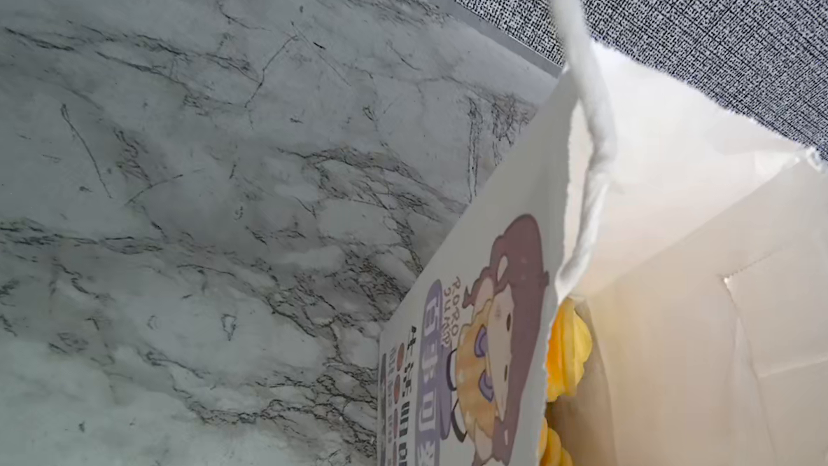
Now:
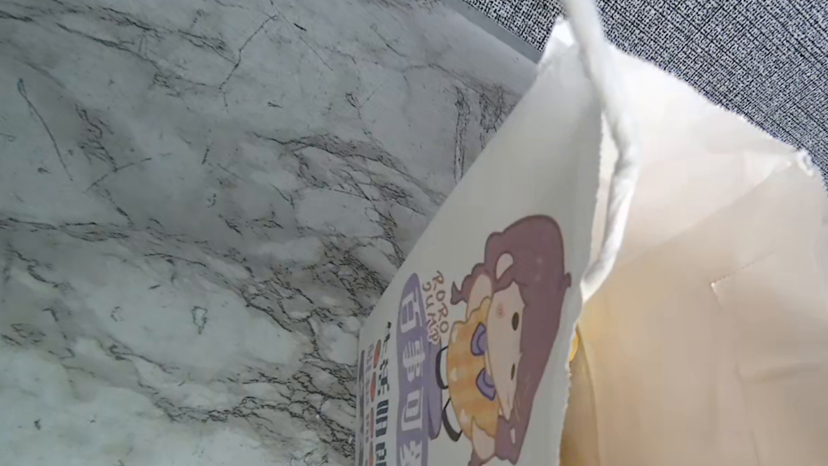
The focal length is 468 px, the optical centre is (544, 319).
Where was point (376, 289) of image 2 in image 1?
[395, 295]
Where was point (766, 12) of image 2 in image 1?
[774, 12]
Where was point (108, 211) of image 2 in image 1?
[144, 226]
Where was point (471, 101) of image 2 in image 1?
[483, 111]
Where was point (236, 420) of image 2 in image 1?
[264, 422]
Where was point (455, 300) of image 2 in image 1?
[465, 303]
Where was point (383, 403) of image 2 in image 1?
[406, 404]
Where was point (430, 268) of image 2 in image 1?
[450, 274]
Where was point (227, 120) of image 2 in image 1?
[252, 136]
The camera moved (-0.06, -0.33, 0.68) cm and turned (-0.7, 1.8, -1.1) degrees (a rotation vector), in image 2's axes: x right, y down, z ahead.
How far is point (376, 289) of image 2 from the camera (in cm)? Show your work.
In image 1: (395, 295)
Lens distortion: small
Without the rotation = (395, 295) rotated by (0.7, -1.8, 1.1) degrees = (379, 286)
Disparity in x = 379 - 376 = 3 px, too small to triangulate
Depth: about 33.9 cm
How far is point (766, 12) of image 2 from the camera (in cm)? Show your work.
In image 1: (774, 12)
Lens distortion: small, but non-square pixels can throw off triangulation
Depth: about 47.9 cm
